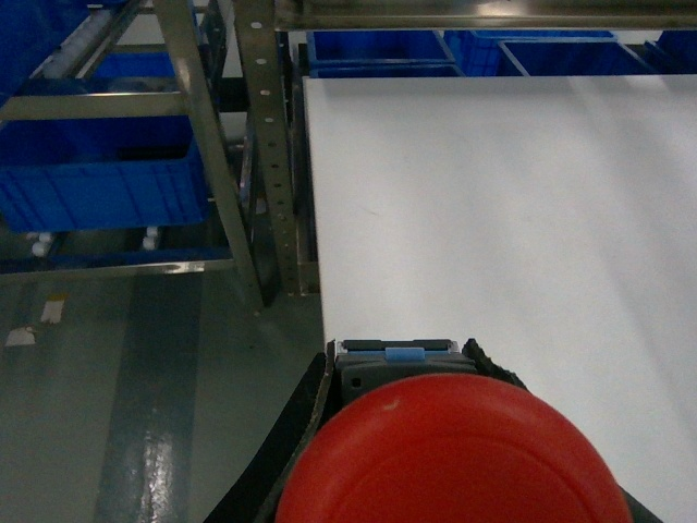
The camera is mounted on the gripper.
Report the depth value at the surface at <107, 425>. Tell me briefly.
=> The camera sees the surface at <107, 425> at a depth of 101.4 centimetres.
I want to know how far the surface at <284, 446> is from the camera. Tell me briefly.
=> In this image, the depth of the surface at <284, 446> is roughly 7.6 centimetres.
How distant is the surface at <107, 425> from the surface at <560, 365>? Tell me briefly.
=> From the surface at <560, 365> to the surface at <107, 425> it is 103.3 centimetres.
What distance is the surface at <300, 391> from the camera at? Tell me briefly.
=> The camera sees the surface at <300, 391> at a depth of 8.3 centimetres.
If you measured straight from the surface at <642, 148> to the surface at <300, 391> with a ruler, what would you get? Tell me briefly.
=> Straight-line distance, the surface at <642, 148> to the surface at <300, 391>: 54.8 centimetres.
